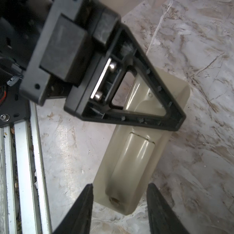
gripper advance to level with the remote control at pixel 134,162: 2.1 centimetres
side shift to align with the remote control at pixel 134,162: Right by 1.3 centimetres
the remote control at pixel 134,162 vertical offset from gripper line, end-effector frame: Up by 0.5 centimetres
